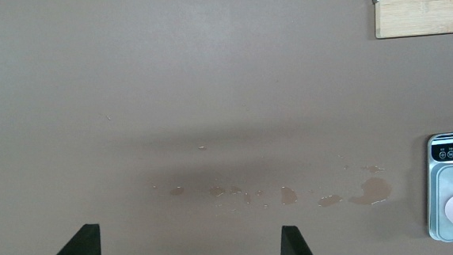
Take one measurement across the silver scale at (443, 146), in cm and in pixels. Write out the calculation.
Actual span ≈ 19.5 cm
Edges: (445, 134), (445, 241)
Span in the image = 241 - 134 = 107 px
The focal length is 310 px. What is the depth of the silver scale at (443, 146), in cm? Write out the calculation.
Distance from the camera = focal length · actual span / span in the image = 310 · 19.5 / 107 = 56.5 cm
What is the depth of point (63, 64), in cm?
53.7
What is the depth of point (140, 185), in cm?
57.0
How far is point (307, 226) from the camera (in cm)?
58.1
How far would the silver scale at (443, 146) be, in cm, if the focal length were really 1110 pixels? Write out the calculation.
Distance from the camera = focal length · actual span / span in the image = 1110 · 19.5 / 107 = 202.3 cm
